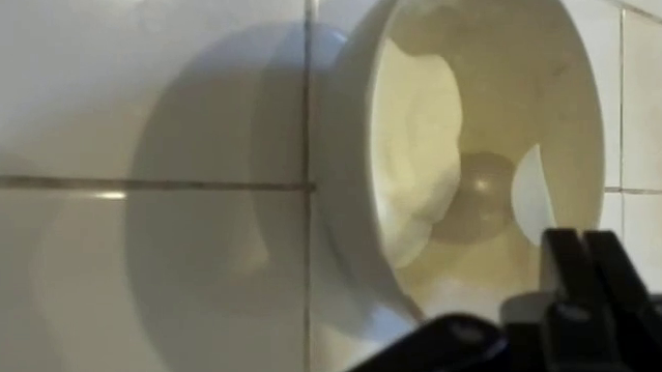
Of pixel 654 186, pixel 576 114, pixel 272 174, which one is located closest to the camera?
pixel 272 174

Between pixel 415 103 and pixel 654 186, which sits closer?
pixel 415 103

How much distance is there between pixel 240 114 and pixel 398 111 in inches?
2.24

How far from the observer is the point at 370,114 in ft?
0.63

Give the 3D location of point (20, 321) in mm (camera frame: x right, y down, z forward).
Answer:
(-74, 33, 199)

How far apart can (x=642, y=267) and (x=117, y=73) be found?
1.054 ft

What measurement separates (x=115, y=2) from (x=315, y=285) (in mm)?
107

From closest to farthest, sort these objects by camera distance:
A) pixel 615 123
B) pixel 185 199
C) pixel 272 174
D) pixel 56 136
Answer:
pixel 56 136
pixel 185 199
pixel 272 174
pixel 615 123

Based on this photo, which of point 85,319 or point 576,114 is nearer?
point 85,319

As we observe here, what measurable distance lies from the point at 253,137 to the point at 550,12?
0.11 metres

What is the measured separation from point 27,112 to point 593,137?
182 millimetres

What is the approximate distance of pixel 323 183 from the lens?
227 millimetres

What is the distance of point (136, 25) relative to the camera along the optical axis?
219 millimetres

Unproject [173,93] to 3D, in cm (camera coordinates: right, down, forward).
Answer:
(-4.4, -2.6, 22.5)

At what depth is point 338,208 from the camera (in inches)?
8.50

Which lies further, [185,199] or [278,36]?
[278,36]

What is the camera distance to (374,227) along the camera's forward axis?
0.636 feet

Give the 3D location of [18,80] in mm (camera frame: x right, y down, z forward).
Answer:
(-75, -26, 199)

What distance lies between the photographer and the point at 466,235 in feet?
0.90

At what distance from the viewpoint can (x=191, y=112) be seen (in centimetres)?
22.9

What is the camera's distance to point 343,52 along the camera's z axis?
0.735 ft

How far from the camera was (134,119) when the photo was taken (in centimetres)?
21.8
